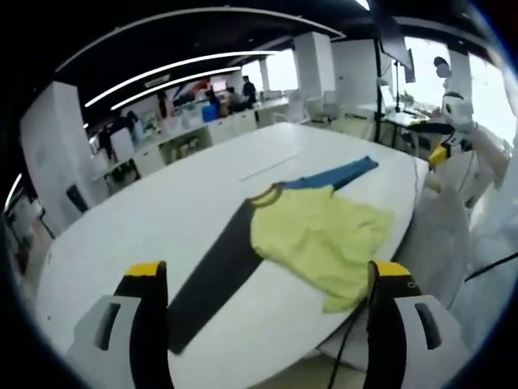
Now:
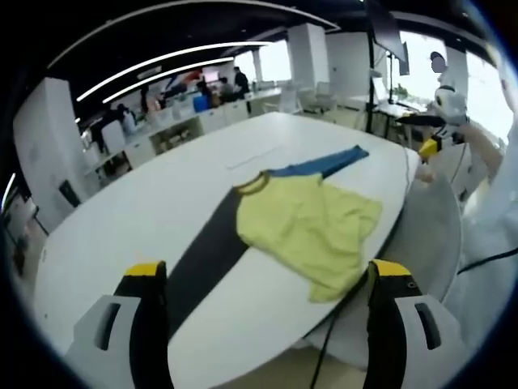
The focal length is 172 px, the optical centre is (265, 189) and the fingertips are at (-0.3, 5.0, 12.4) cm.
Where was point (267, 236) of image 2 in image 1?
[281, 248]
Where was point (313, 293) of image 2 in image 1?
[327, 303]
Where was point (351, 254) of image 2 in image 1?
[363, 265]
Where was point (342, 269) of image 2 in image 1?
[355, 280]
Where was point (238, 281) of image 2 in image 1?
[253, 293]
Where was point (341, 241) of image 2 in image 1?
[353, 253]
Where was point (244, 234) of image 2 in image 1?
[259, 247]
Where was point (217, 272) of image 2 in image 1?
[232, 284]
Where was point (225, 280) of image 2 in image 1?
[240, 292]
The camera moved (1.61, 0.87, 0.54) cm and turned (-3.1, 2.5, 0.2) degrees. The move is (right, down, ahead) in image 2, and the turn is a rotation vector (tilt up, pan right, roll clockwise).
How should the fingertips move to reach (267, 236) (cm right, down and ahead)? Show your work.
Match in image 1: (281, 248)
Lens distortion: small
Without the rotation = (281, 248) rotated by (3.1, -2.5, -0.2) degrees = (273, 238)
Parallax in x = 273 - 267 = 6 px, too small to triangulate
Depth by eye: about 36.7 cm
Right of the camera: about 0.4 cm
Down from the camera: about 10.2 cm
Offset = (right, down, depth) - fingertips = (0.4, 10.2, 36.7) - (-0.3, 5.0, 12.4) = (0.7, 5.2, 24.3) cm
Between the fingers? no
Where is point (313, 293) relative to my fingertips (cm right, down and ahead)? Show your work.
Match in image 1: (327, 303)
Lens distortion: too large to triangulate
Depth by eye: about 25.8 cm
Right of the camera: about 8.6 cm
Down from the camera: about 18.4 cm
Offset = (right, down, depth) - fingertips = (8.6, 18.4, 25.8) - (-0.3, 5.0, 12.4) = (8.9, 13.4, 13.4) cm
Between the fingers? no
